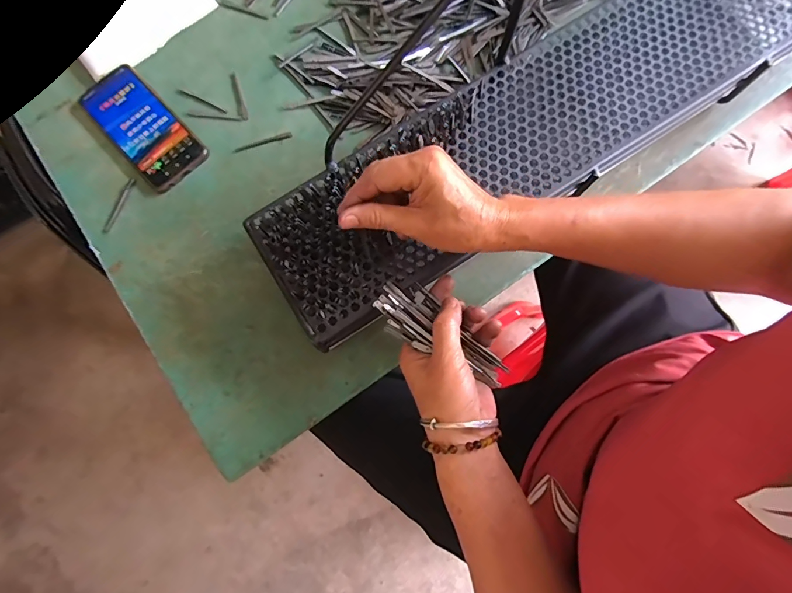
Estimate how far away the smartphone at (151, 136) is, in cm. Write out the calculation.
Edge pixels: (100, 79), (186, 175)
Physical size parallel to the image plane ≈ 15.1 cm
Size in pixels = √((186 − 100)² + (175 − 79)²) = 129 px
Focal length ≈ 400 px
Depth = focal length × physical size ÷ size in pixels = 400 × 15.1 ÷ 129 = 46.8 cm
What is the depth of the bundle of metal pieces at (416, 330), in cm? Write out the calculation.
Edge pixels: (381, 293), (500, 386)
Physical size parallel to the image plane ≈ 12.6 cm
Size in pixels = √((500 − 381)² + (386 − 293)²) = 151 px
Depth = focal length × physical size ÷ size in pixels = 400 × 12.6 ÷ 151 = 33.4 cm
